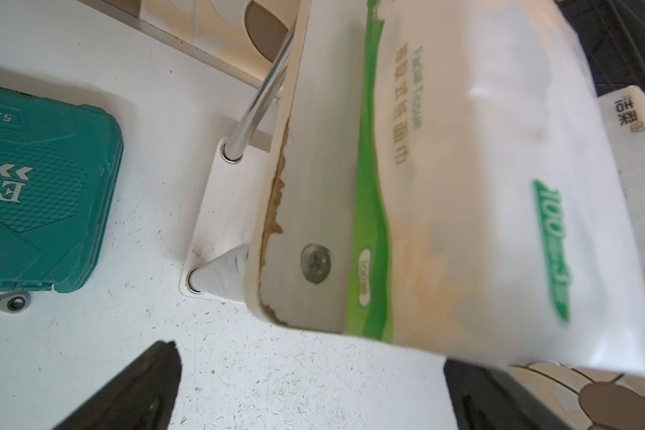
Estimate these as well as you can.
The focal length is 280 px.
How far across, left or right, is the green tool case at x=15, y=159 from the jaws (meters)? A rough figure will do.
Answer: Left 0.30 metres
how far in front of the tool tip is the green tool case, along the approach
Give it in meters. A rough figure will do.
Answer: 0.20 metres
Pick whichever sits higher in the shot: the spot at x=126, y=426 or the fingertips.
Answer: The fingertips
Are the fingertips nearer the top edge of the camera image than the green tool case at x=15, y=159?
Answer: No
